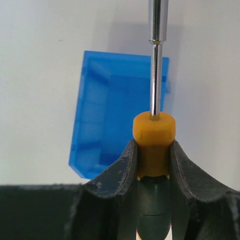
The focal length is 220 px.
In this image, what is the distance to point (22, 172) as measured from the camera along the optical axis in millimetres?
550

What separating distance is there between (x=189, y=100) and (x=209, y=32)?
15.5cm

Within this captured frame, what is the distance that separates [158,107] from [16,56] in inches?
21.19

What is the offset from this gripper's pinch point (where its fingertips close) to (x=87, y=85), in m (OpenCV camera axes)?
(-0.080, -0.078, 0.254)

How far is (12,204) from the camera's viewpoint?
0.036 meters

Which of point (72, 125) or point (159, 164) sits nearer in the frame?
point (159, 164)

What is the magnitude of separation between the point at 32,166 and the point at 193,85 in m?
0.414

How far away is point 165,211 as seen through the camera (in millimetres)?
133

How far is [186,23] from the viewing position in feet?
1.486

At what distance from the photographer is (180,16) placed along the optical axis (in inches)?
17.99

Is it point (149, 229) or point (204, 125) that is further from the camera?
point (204, 125)

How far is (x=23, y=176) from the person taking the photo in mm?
549

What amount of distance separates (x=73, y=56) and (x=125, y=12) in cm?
15.8

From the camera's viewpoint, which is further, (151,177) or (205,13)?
(205,13)

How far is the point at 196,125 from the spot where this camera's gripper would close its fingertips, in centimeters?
32.0

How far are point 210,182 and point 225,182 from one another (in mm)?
404

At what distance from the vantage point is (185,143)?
44.2 centimetres

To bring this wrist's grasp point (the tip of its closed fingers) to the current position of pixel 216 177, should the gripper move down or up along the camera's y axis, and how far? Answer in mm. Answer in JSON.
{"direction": "down", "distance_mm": 104}

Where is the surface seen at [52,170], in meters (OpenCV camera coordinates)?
(-0.152, 0.117, 0.528)

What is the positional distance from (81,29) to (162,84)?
0.275 m

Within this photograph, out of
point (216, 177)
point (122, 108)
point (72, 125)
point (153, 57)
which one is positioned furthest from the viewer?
point (72, 125)

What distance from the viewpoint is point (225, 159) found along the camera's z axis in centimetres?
41.6

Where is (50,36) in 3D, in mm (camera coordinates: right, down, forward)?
(-161, -200, 546)

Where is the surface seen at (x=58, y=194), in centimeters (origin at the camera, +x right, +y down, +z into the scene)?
(-0.9, 1.2, 3.6)

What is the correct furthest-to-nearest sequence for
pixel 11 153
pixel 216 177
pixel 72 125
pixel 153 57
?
pixel 11 153 > pixel 72 125 > pixel 216 177 > pixel 153 57

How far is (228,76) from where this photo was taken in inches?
16.60

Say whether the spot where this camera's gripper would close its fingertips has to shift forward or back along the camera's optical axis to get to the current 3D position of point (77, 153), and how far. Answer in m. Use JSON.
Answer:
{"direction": "forward", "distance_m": 0.253}
